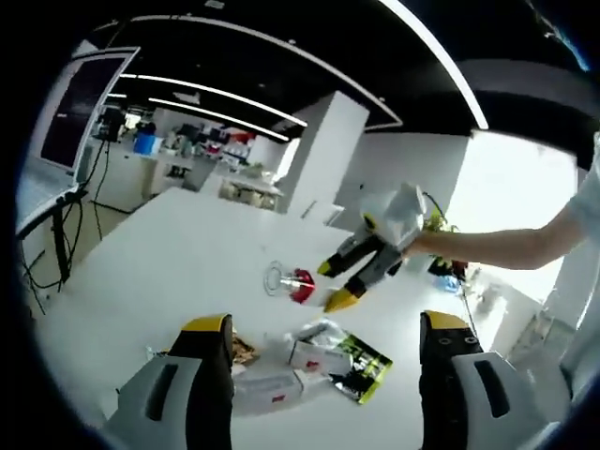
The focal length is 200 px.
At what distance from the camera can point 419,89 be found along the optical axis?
175.5cm

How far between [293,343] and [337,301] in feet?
0.270

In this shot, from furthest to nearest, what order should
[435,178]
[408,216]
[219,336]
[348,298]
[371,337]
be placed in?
[435,178] → [371,337] → [348,298] → [408,216] → [219,336]

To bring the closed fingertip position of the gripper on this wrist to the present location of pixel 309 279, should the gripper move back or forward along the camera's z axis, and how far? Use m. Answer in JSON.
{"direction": "forward", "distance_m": 0.120}

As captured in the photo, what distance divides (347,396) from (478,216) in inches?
96.83

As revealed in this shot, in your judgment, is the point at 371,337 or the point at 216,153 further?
the point at 216,153

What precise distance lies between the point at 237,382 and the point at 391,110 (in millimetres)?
3257

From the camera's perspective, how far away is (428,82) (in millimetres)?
1544

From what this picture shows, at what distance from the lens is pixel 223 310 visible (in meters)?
0.271

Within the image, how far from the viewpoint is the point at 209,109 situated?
4.085 meters

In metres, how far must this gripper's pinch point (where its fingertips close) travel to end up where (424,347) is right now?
0.073

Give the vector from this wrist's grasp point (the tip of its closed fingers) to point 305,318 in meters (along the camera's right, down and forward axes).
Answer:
(-0.024, 0.108, 0.212)

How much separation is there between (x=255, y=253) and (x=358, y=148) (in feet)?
11.541

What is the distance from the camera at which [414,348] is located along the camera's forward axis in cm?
32.8

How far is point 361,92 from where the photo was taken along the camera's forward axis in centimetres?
229.1

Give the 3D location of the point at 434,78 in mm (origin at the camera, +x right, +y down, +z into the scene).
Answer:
(1264, -1683, 1415)

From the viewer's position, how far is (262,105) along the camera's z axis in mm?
3707

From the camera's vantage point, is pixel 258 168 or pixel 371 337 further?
pixel 258 168

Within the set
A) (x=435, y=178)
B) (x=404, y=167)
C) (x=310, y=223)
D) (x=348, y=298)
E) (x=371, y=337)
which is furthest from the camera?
(x=404, y=167)

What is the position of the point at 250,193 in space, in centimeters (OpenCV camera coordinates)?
(-150.6, -82.2, 410.8)

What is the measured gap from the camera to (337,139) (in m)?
2.690

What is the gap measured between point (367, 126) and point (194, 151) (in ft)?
14.078

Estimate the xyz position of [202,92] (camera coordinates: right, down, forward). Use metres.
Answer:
(-2.945, -3.501, 3.432)

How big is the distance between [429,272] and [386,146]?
2.567 metres

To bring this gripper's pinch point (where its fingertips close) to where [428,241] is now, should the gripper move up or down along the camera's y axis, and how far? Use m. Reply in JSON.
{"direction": "up", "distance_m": 0.036}

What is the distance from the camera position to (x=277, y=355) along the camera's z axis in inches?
9.07

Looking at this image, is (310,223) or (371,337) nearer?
(371,337)
